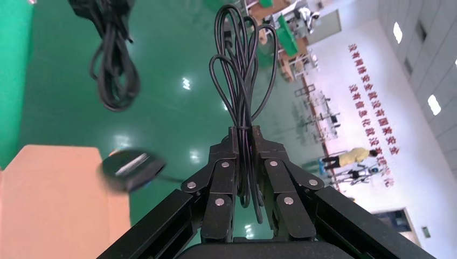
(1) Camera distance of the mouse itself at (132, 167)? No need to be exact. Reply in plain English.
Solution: The estimated depth of the mouse itself at (132, 167) from the camera is 58 centimetres.
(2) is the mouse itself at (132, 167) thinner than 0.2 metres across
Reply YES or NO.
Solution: YES.
